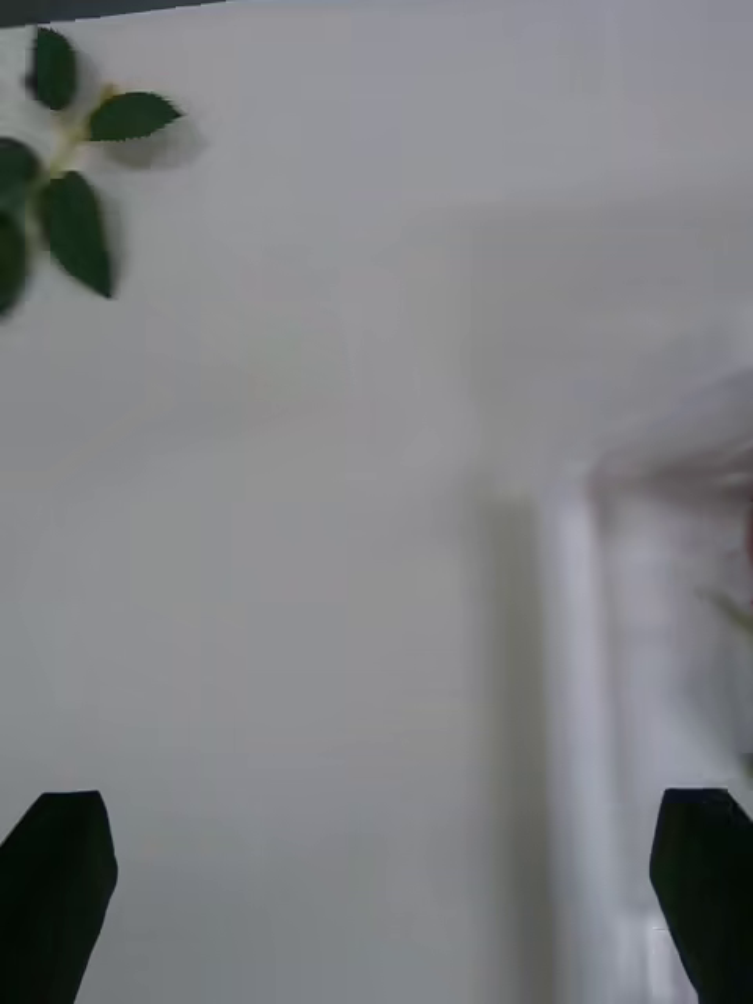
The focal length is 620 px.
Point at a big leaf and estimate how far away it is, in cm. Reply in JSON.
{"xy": [71, 217], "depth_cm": 27.1}
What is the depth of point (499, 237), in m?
0.257
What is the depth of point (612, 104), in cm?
25.5
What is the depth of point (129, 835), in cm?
25.7
